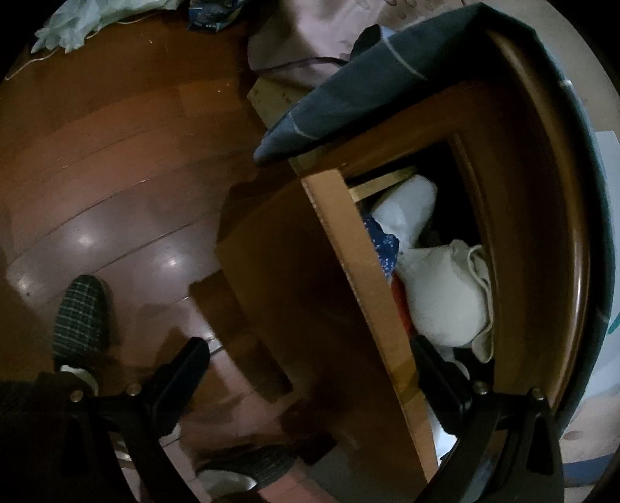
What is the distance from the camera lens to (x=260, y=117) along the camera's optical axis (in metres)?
0.460

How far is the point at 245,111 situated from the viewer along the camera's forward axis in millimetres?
438

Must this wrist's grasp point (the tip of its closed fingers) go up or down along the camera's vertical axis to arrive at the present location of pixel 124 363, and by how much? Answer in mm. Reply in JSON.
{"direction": "down", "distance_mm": 126}

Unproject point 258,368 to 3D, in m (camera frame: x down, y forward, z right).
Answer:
(0.194, 0.413, -0.092)

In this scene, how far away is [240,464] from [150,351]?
0.961ft

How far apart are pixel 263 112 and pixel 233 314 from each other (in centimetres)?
44.0

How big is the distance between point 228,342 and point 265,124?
1.516ft

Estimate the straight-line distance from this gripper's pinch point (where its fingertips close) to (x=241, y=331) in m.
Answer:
0.308

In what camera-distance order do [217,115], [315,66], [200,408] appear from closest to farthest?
1. [315,66]
2. [200,408]
3. [217,115]

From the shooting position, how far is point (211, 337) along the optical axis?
1.219 ft

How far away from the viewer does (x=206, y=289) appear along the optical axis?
37.7 centimetres

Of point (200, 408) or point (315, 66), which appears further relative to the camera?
point (200, 408)

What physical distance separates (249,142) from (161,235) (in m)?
0.260

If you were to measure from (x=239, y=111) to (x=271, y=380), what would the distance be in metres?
0.572

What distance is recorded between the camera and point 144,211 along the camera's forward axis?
1.068ft

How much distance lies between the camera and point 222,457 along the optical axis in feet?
1.122

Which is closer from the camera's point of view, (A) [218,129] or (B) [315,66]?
(B) [315,66]

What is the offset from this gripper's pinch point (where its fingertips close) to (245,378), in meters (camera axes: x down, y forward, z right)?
(0.174, 0.265, -0.115)

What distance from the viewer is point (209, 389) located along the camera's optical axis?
0.357 metres

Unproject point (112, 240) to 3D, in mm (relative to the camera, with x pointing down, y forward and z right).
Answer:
(-42, 292, -319)

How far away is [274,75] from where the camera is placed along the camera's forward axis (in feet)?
1.167

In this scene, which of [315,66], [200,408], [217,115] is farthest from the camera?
[217,115]

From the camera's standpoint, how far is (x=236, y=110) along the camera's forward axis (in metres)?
0.426

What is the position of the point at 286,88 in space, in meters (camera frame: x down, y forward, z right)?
(-0.350, 0.373, -0.042)

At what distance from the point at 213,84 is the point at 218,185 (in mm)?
274

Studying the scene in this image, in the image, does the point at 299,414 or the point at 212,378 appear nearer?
the point at 212,378
